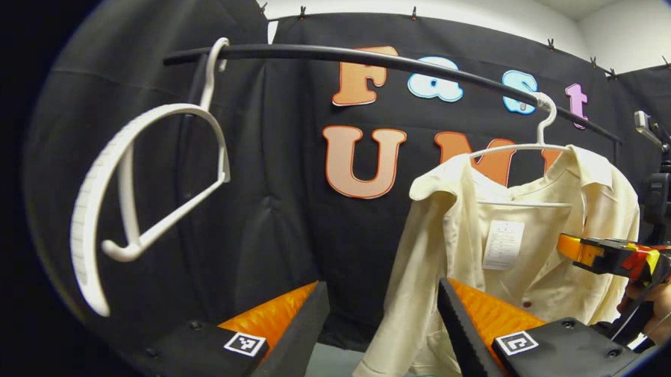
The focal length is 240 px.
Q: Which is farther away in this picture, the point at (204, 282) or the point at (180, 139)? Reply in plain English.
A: It's the point at (204, 282).
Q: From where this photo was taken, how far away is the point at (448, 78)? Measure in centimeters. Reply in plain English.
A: The depth is 24.1 cm.
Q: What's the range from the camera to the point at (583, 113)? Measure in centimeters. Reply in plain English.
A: 67.8 cm or so.
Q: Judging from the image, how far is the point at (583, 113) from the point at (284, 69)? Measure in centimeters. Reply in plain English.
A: Looks like 162.0 cm.
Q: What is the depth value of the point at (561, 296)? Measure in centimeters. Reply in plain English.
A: About 22.6 cm from the camera.
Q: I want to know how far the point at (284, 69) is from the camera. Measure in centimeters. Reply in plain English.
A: It's roughly 102.4 cm from the lens.
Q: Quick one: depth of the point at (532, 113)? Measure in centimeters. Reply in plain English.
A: The point at (532, 113) sits about 77.3 cm away.
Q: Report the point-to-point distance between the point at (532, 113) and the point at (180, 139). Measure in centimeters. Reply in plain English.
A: 125.1 cm
